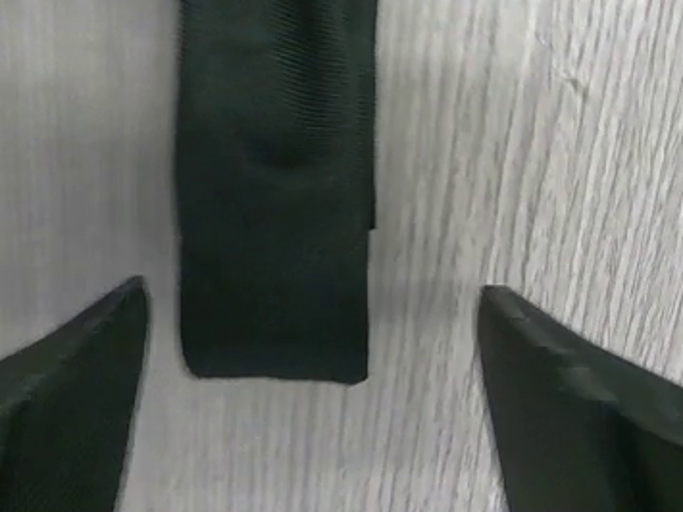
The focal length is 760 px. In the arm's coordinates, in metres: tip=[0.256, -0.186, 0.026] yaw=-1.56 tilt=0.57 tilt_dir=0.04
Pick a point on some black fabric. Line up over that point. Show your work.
Black fabric: pixel (278, 85)
Going straight down, the gripper lands at: (320, 276)
Offset right in the picture ≈ -0.008 m
Offset up in the picture ≈ 0.040 m
Picture right, in the arm's axes = (cos(yaw), sin(yaw)) = (cos(-1.56), sin(-1.56)) = (0.011, -1.000)
Picture up, in the arm's axes = (-sin(yaw), cos(yaw)) = (1.000, 0.011)
Move = offset right × picture right + offset up × picture up = -0.008 × (0.011, -1.000) + 0.040 × (1.000, 0.011) = (0.040, 0.008) m
Target = tip + move = (0.256, -0.186) + (0.040, 0.008) = (0.296, -0.178) m
Length of the move = √(0.040² + 0.008²) = 0.041 m
Lined up to begin with (within 0.02 m)? 0.041 ≥ 0.02, so no
